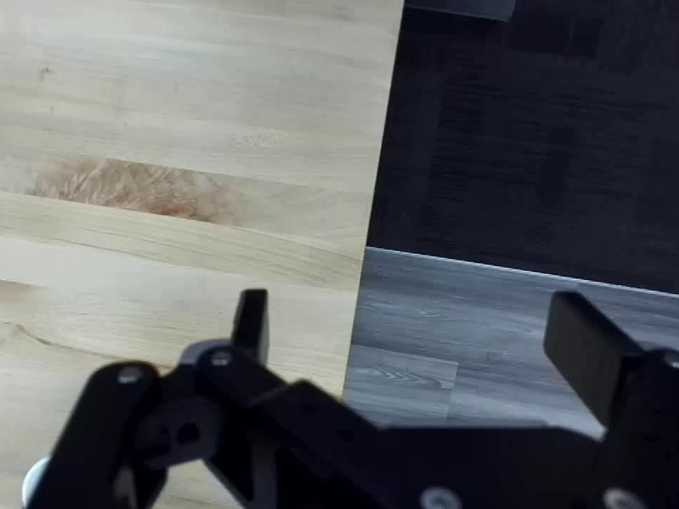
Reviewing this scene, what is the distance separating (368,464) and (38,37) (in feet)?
1.558

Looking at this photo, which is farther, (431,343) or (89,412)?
(431,343)

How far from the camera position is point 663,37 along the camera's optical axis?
1.180 metres

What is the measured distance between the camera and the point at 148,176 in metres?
0.439

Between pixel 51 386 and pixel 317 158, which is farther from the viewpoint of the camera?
pixel 51 386

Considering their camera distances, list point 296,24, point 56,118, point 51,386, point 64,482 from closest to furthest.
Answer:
point 64,482
point 296,24
point 56,118
point 51,386

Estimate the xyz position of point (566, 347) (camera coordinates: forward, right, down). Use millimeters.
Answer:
(151, 65, 27)

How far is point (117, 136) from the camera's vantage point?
43.3 cm

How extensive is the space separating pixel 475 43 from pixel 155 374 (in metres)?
1.263

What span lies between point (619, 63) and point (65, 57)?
1.186 meters

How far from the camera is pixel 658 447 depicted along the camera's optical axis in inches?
3.34

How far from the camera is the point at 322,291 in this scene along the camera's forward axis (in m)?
0.452

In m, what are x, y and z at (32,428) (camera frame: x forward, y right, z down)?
(0.507, -0.310, 0.175)

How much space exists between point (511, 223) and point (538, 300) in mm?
211

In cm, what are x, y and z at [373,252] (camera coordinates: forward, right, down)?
(133.8, 8.5, -0.6)

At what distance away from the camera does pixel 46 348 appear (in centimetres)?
48.5

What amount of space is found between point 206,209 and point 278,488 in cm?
36.8

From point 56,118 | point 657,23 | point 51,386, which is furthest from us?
point 657,23

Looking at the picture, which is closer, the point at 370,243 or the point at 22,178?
the point at 22,178

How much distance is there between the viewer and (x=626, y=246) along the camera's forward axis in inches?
50.47

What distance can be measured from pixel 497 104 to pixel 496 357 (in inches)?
25.16

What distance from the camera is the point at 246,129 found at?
42.5cm

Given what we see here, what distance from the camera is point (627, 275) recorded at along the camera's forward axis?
1.296 m
